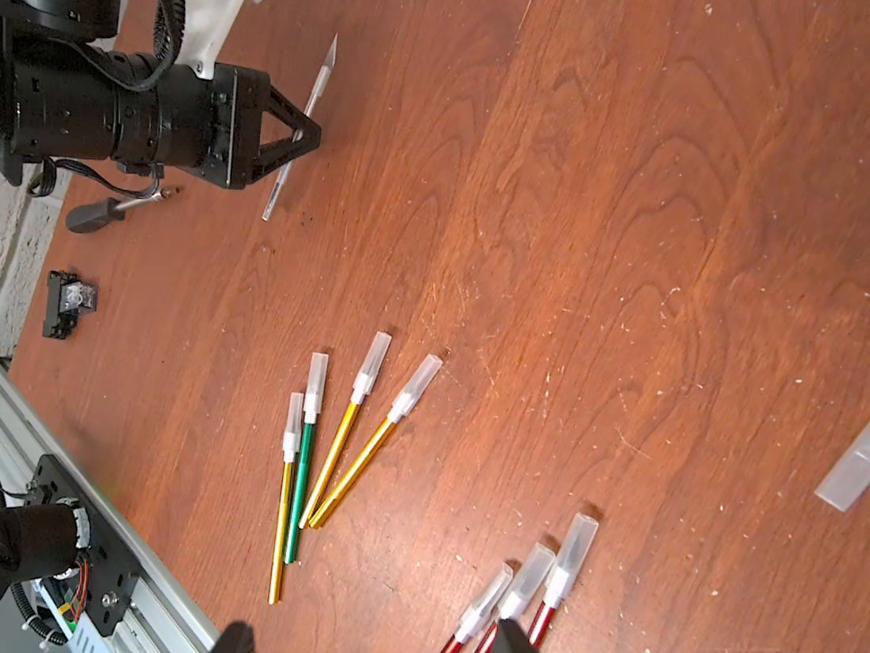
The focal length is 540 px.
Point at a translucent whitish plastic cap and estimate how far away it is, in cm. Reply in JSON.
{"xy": [429, 368], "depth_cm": 33.5}
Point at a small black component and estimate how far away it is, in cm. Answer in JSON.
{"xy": [74, 295], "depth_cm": 57.3}
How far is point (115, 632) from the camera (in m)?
0.480
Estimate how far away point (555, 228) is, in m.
0.309
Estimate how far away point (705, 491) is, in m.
0.254
